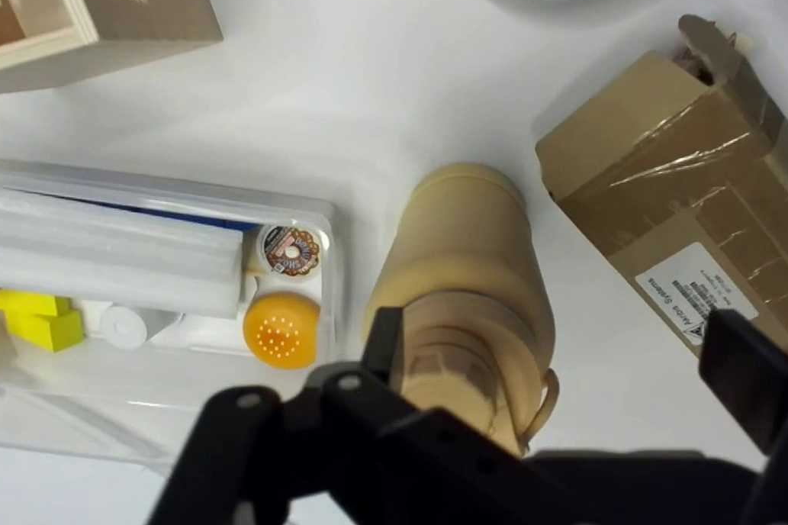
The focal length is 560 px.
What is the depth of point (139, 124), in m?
0.432
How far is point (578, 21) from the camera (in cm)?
38.8
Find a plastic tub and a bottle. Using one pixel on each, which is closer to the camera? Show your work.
Plastic tub: at (98, 401), depth ≈ 45.8 cm
Bottle: at (461, 272), depth ≈ 23.8 cm
Depths: 23.8 < 45.8
Closer: bottle
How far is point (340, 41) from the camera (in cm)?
40.1
